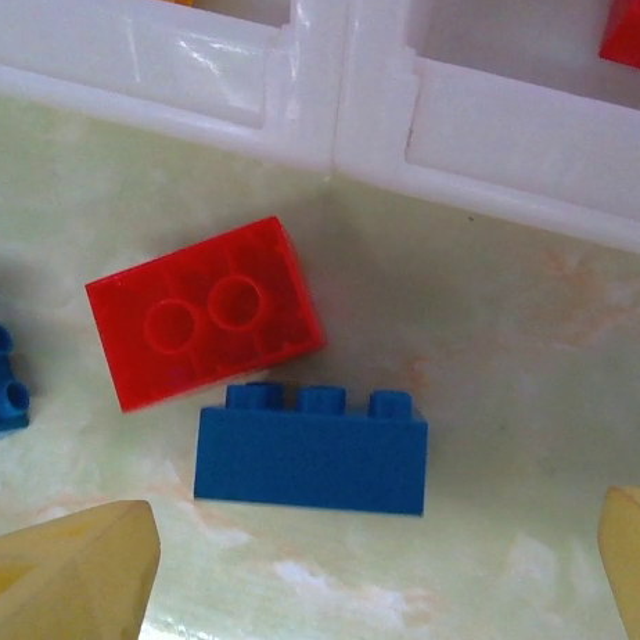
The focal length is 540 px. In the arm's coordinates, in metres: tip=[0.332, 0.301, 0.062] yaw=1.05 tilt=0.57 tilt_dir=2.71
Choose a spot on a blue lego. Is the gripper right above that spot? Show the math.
Blue lego: pixel (266, 452)
Where the gripper would land: (381, 498)
Offset right in the picture ≈ -0.024 m
Offset up in the picture ≈ 0.009 m
Picture right, in the arm's axes = (cos(yaw), sin(yaw)) = (cos(1.05), sin(1.05)) = (0.498, 0.867)
Picture up, in the arm's axes = (-sin(yaw), cos(yaw)) = (-0.867, 0.498)
Move = offset right × picture right + offset up × picture up = -0.024 × (0.498, 0.867) + 0.009 × (-0.867, 0.498) = (-0.020, -0.016) m
Target = tip + move = (0.332, 0.301) + (-0.020, -0.016) = (0.312, 0.285) m
Length of the move = √((-0.020)² + (-0.016)²) = 0.026 m
Lined up (within 0.02 m)? 0.026 ≥ 0.02, so no
